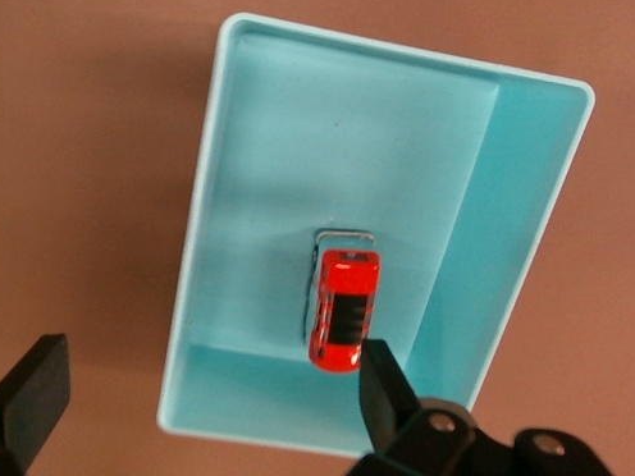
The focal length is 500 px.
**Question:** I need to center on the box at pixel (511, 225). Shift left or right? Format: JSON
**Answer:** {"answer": "right"}

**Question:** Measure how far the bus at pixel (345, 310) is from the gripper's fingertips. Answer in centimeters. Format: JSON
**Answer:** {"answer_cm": 26.2}

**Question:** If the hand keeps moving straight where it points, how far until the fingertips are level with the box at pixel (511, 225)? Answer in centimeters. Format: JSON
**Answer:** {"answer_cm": 20.0}

